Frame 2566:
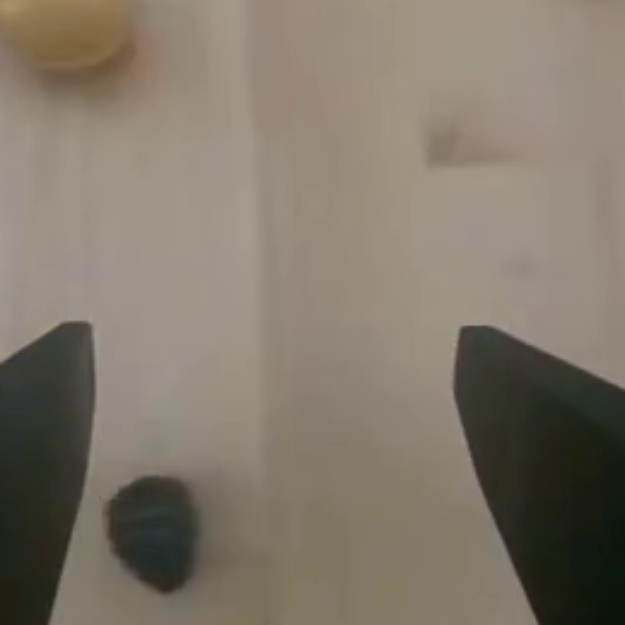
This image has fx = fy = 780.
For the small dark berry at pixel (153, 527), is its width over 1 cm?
yes
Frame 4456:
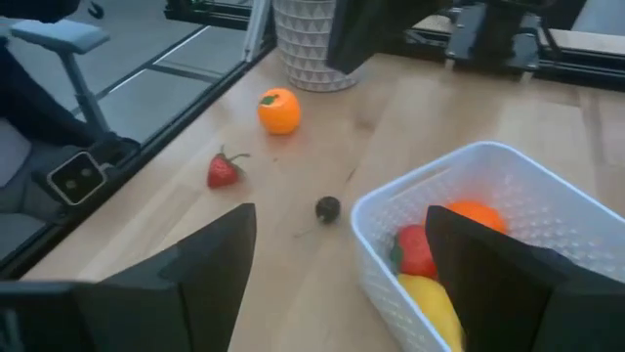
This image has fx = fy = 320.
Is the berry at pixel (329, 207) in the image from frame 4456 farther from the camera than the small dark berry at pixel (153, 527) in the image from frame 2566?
yes
